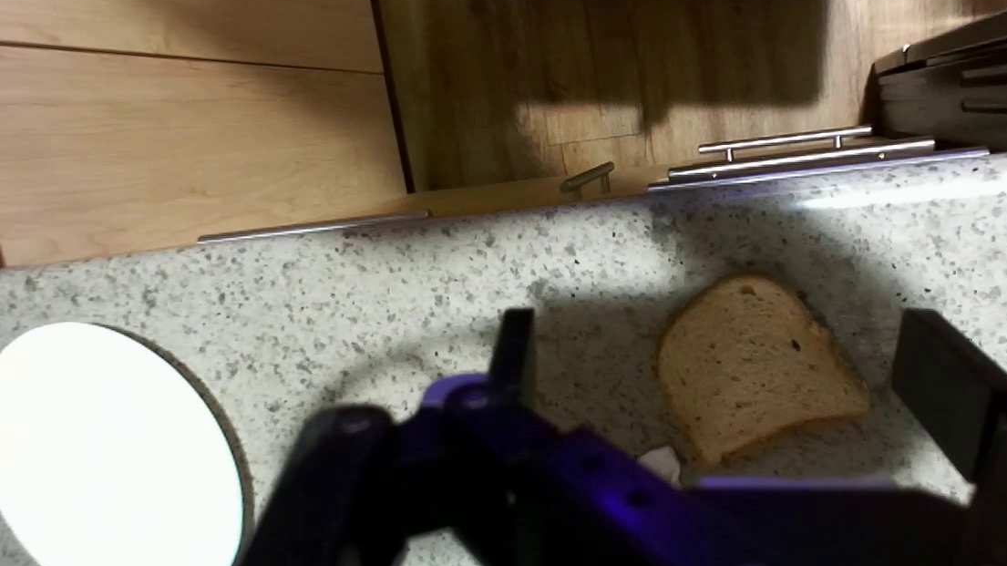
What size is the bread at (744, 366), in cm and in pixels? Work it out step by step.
Physical size ≈ 9.2 cm
Opposite edges: (667, 399), (828, 332)
Size in the image = sqrt((828 - 667)^2 + (399 - 332)^2) = 174 px
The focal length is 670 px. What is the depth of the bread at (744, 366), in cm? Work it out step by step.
Distance from the camera = focal length * physical size / size in the image = 670 * 9.2 / 174 = 35.4 cm
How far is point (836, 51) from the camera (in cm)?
106.7
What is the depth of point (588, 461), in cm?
9.2
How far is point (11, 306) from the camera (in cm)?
48.3
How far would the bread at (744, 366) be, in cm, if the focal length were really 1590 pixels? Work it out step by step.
Distance from the camera = focal length * physical size / size in the image = 1590 * 9.2 / 174 = 84.1 cm
